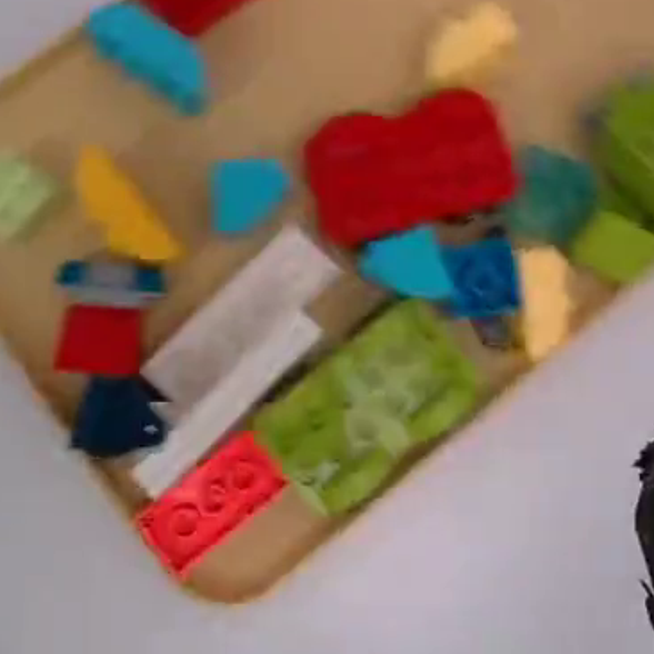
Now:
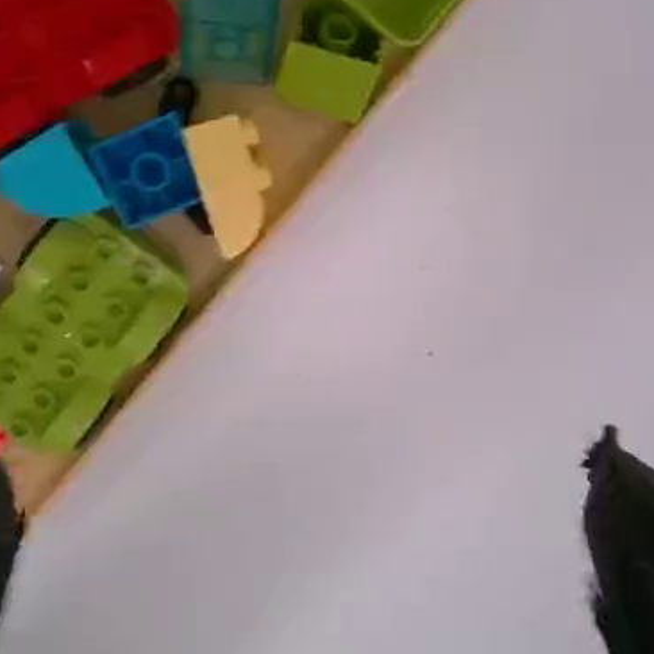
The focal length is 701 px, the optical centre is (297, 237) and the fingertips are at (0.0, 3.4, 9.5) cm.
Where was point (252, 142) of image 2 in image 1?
[566, 270]
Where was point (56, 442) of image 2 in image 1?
[339, 497]
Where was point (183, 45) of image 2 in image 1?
[511, 201]
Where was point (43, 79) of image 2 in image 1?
[423, 194]
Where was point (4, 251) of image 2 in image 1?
[329, 323]
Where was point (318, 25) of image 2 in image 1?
[618, 206]
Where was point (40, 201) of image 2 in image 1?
[405, 277]
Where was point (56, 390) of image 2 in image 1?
[350, 449]
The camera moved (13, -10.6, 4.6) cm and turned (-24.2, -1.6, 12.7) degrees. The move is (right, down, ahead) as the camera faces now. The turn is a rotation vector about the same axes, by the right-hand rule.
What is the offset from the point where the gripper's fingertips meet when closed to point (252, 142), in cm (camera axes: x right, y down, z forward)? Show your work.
Match in image 1: (566, 270)
Lens distortion: small
Corrected for the turn = (566, 270) rotated by (24.2, 1.6, -12.7) degrees = (581, -110)
Shift in x = 581 - 252 = 329 px
Pixels from centre = 581 - 297 = 284 px
Depth = (focal length * move right - pixels from centre * move ahead) / shift = (701 * 13 - 284 * 4.6) / 329 = (9113 - 1306.4) / 329 = 7806.6 / 329 = 23.7 cm
Right of the camera = (x - centre x) * depth / focal length = (252 - 297) * 23.7 / 701 = -1.5 cm
Down from the camera = (y - centre y) * depth / focal length = (142 - 237) * 23.7 / 701 = -3.2 cm
From the fingertips = (right, down, depth) - fingertips = (-1.5, -3.2, 23.7) - (0.0, 3.4, 9.5) = (-1.5, -6.6, 14.2) cm
If I closed now, would that point be between the fingertips? no
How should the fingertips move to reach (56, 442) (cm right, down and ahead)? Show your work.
Match in image 1: (339, 497)
Lens distortion: small
Corrected for the turn = (339, 497) rotated by (24.2, 1.6, -12.7) degrees = (377, 176)
Shift in x = 377 - 56 = 321 px
Pixels from centre = 377 - 297 = 80 px
Depth = (focal length * move right - pixels from centre * move ahead) / shift = (701 * 13 - 80 * 4.6) / 321 = (9113 - 368) / 321 = 8745 / 321 = 27.2 cm
Right of the camera: about -9.5 cm
Down from the camera: about 8.0 cm
From the fingertips = (right, down, depth) - fingertips = (-9.5, 8.0, 27.2) - (0.0, 3.4, 9.5) = (-9.5, 4.6, 17.7) cm
If I closed now, would that point be between the fingertips? no
